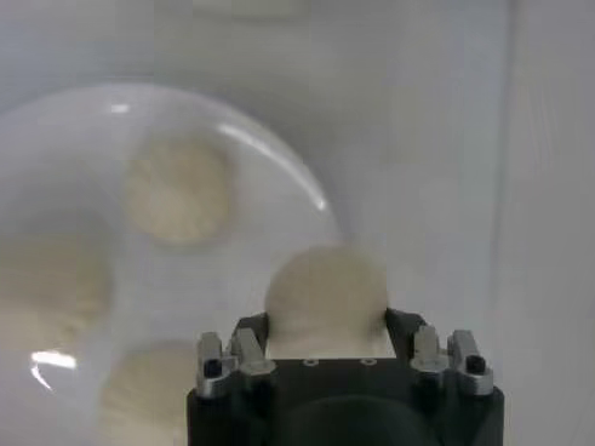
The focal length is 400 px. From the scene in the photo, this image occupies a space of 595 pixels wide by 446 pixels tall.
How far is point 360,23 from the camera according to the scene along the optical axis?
1.241 ft

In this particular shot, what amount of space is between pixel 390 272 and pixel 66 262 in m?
0.275

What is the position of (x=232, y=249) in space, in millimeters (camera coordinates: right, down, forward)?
(-54, 22, 332)

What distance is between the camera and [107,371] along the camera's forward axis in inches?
11.82

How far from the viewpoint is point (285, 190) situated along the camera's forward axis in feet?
1.089

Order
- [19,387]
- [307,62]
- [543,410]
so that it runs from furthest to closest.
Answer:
[543,410] > [307,62] > [19,387]

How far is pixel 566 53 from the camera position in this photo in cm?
43.1

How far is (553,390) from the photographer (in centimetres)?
41.5

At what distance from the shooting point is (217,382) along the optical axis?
146mm

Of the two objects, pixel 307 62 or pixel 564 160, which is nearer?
pixel 307 62

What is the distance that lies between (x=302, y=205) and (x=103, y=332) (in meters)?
0.180

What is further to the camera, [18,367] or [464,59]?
[464,59]

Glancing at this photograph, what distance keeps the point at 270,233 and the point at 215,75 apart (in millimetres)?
138

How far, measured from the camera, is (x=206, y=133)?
0.312 meters

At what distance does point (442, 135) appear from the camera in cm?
40.7

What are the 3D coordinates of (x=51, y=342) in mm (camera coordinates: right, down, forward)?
(-176, 85, 288)

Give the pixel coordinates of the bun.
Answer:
(327, 293)

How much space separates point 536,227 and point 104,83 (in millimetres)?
437
